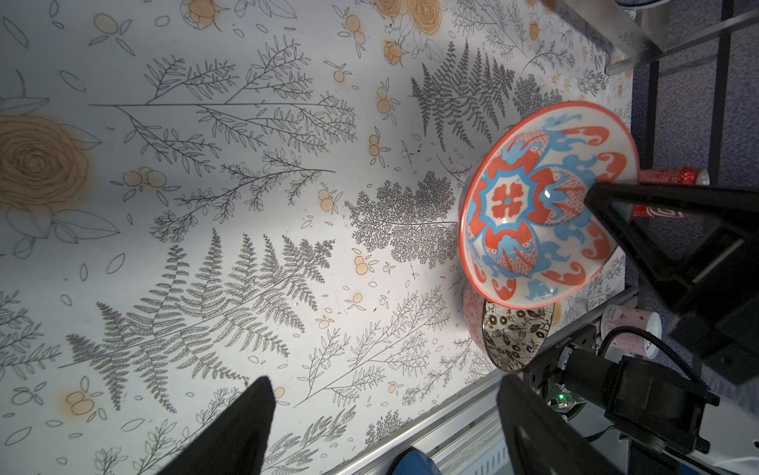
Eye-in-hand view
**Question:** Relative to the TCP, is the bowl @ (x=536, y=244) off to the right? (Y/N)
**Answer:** Y.

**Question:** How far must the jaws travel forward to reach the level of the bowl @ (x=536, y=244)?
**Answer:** Roughly 11.0 cm.

